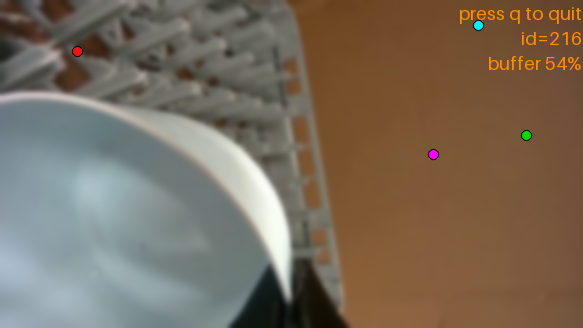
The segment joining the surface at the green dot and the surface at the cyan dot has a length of 20.8 cm.
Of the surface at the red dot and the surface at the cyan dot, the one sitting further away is the surface at the cyan dot.
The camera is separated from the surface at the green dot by 49.4 cm.
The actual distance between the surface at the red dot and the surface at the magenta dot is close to 54.9 cm.
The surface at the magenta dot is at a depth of 55.4 cm.
